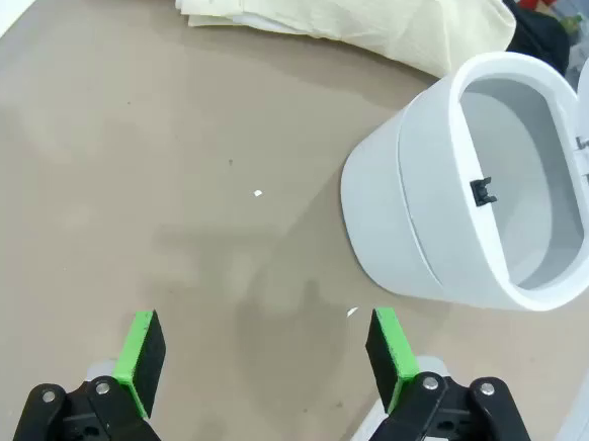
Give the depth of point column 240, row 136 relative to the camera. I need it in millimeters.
257 millimeters.
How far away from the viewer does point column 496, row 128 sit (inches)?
It's about 9.0 inches away.
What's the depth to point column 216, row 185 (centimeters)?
Around 25.0 centimeters.
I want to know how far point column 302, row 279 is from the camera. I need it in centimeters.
Its depth is about 25.6 centimeters.
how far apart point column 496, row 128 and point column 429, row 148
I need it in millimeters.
approx 111 millimeters
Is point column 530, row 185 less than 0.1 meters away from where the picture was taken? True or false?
False
